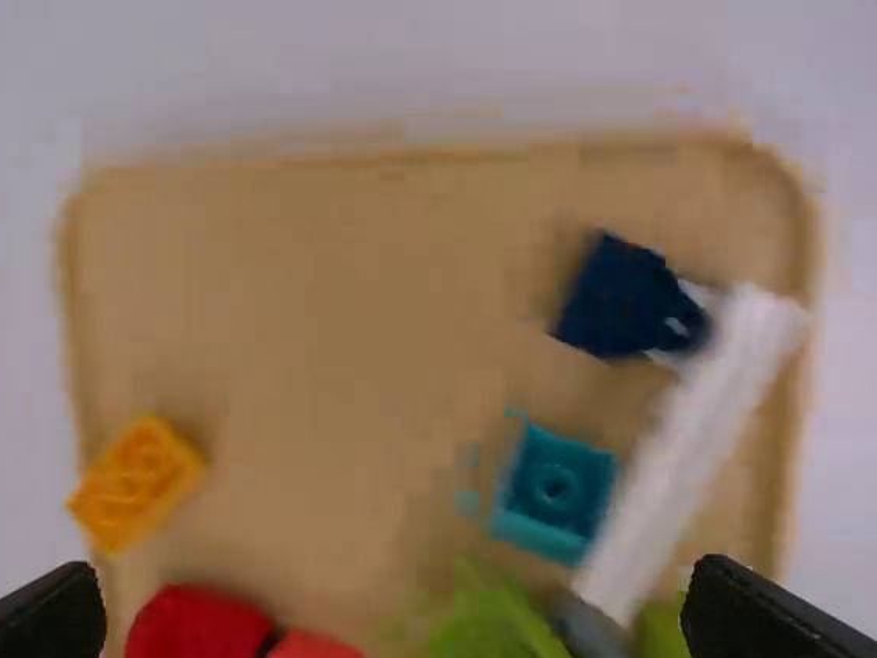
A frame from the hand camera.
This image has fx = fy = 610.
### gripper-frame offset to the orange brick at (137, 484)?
You'd move 4.1 inches to the left, 3.0 inches down and 5.2 inches forward.

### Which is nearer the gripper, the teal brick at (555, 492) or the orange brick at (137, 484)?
I'd say the teal brick.

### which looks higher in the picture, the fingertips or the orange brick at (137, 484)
The orange brick at (137, 484) is higher in the picture.

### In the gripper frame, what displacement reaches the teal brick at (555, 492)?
Using the gripper's own axes, the move from the fingertips to the teal brick at (555, 492) is 2.0 inches to the right, 1.7 inches down and 3.2 inches forward.

